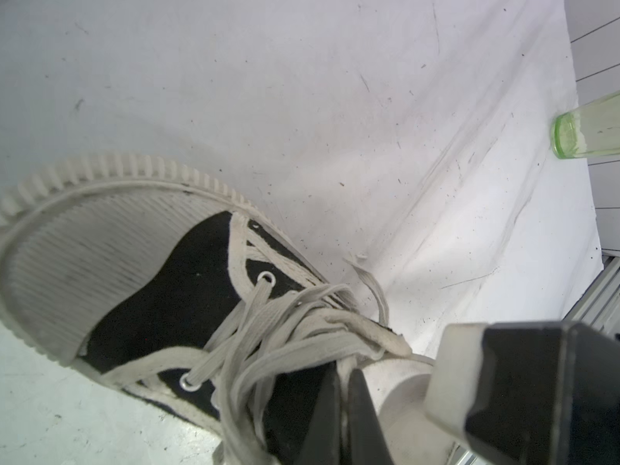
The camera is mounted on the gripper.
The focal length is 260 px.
### How far is the spot at (339, 233) located from the spot at (275, 50)? Measure in cm. A rough figure will do.
13

### Say which is nearer to the lens: the spot at (339, 233) or the spot at (436, 137).
spot at (339, 233)

### How far from the camera would you say the spot at (343, 105) is? Measure in cm. A rough figure will do.
21

